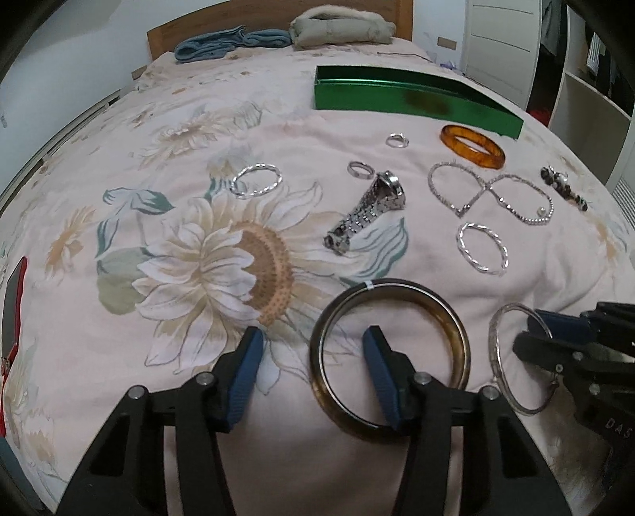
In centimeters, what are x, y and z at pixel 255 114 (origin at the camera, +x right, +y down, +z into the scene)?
(-6.9, -17.8, 23.8)

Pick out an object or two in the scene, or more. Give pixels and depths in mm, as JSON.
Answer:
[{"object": "bed", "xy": [118, 222], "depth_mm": 142}]

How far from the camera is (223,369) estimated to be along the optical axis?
75mm

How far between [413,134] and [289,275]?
195 mm

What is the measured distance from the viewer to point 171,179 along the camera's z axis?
16.9 cm

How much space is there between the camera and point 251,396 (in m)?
0.08

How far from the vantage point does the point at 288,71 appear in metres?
0.44

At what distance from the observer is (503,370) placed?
0.263 ft

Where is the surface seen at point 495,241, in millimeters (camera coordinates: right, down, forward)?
(116, -17, 124)

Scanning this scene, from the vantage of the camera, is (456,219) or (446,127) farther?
(446,127)

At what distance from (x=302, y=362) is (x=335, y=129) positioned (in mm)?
202

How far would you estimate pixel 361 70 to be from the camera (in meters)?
0.35

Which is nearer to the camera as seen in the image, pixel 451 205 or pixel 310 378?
pixel 310 378

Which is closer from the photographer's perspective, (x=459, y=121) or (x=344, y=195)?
(x=344, y=195)

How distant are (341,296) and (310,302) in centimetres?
1.3

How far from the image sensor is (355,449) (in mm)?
72

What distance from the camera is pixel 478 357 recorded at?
0.280 ft

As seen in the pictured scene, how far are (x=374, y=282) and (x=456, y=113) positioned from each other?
27.9 cm
